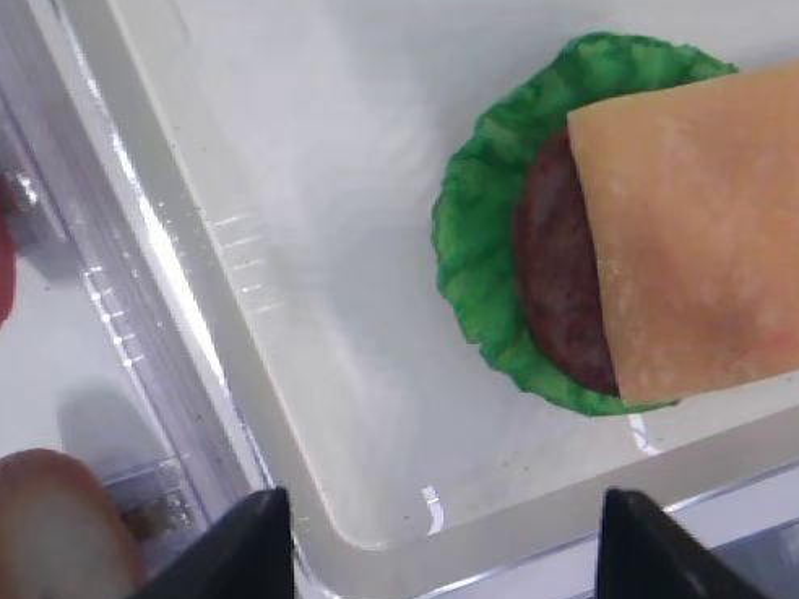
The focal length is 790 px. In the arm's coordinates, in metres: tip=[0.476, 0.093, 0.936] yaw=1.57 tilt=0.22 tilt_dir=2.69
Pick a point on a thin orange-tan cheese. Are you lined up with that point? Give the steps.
Thin orange-tan cheese: pixel (738, 187)
Going straight down, the gripper lands at: (396, 341)
Offset right in the image ≈ 0.090 m
Offset up in the image ≈ 0.051 m
Image right, in the arm's axes = (cos(yaw), sin(yaw)) = (cos(1.57), sin(1.57)) = (0.001, 1.000)
Image up, in the arm's axes = (-sin(yaw), cos(yaw)) = (-1.000, 0.001)
Move = offset right * image right + offset up * image up = 0.090 * (0.001, 1.000) + 0.051 * (-1.000, 0.001) = (-0.051, 0.090) m
New position = tip + move = (0.476, 0.093) + (-0.051, 0.090) = (0.425, 0.183) m
Length of the move = sqrt((-0.051)^2 + 0.090^2) = 0.103 m
Lined up (within 0.02 m)? 0.103 >= 0.02, so no
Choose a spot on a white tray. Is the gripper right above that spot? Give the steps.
White tray: pixel (294, 117)
Going straight down, the gripper lands at: (396, 341)
Offset right in the image ≈ -0.032 m
Offset up in the image ≈ 0.073 m
Image right, in the arm's axes = (cos(yaw), sin(yaw)) = (cos(1.57), sin(1.57)) = (0.001, 1.000)
Image up, in the arm's axes = (-sin(yaw), cos(yaw)) = (-1.000, 0.001)
Move = offset right * image right + offset up * image up = -0.032 * (0.001, 1.000) + 0.073 * (-1.000, 0.001) = (-0.073, -0.032) m
New position = tip + move = (0.476, 0.093) + (-0.073, -0.032) = (0.403, 0.061) m
Length of the move = sqrt((-0.073)^2 + (-0.032)^2) = 0.080 m
Lined up (within 0.02 m)? 0.080 >= 0.02, so no
